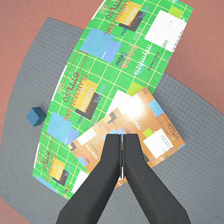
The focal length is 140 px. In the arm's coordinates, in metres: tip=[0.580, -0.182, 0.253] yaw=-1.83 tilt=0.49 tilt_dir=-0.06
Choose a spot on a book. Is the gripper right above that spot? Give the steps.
Book: pixel (131, 120)
Spot straight below the gripper: (130, 115)
Error right in the image ~ 0.001 m
Error up in the image ~ -0.010 m
Image right, in the arm's axes = (cos(yaw), sin(yaw)) = (cos(-1.83), sin(-1.83)) = (-0.256, -0.967)
Image up, in the arm's axes = (-sin(yaw), cos(yaw)) = (0.967, -0.256)
Move = error right * image right + error up * image up = 0.001 * (-0.256, -0.967) + (-0.010) * (0.967, -0.256) = (-0.010, 0.002) m
Target = tip + move = (0.580, -0.182) + (-0.010, 0.002) = (0.570, -0.180) m
Length of the move = sqrt((-0.010)**2 + 0.002**2) = 0.010 m
Lined up (within 0.02 m)? 0.010 < 0.02, so yes
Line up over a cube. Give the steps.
Cube: pixel (36, 116)
Spot straight below the gripper: (130, 115)
Error right in the image ~ -0.215 m
Error up in the image ~ -0.004 m
Image right, in the arm's axes = (cos(yaw), sin(yaw)) = (cos(-1.83), sin(-1.83)) = (-0.256, -0.967)
Image up, in the arm's axes = (-sin(yaw), cos(yaw)) = (0.967, -0.256)
Move = error right * image right + error up * image up = -0.215 * (-0.256, -0.967) + (-0.004) * (0.967, -0.256) = (0.051, 0.209) m
Target = tip + move = (0.580, -0.182) + (0.051, 0.209) = (0.631, 0.027) m
Length of the move = sqrt(0.051**2 + 0.209**2) = 0.215 m
Lined up before the move (within 0.02 m)? 0.215 >= 0.02, so no
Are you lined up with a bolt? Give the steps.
Bolt: pixel (67, 188)
Spot straight below the gripper: (130, 115)
Error right in the image ~ -0.171 m
Error up in the image ~ -0.207 m
Image right, in the arm's axes = (cos(yaw), sin(yaw)) = (cos(-1.83), sin(-1.83)) = (-0.256, -0.967)
Image up, in the arm's axes = (-sin(yaw), cos(yaw)) = (0.967, -0.256)
Move = error right * image right + error up * image up = -0.171 * (-0.256, -0.967) + (-0.207) * (0.967, -0.256) = (-0.156, 0.218) m
Target = tip + move = (0.580, -0.182) + (-0.156, 0.218) = (0.424, 0.036) m
Length of the move = sqrt((-0.156)**2 + 0.218**2) = 0.268 m
Lined up (within 0.02 m)? 0.268 >= 0.02, so no
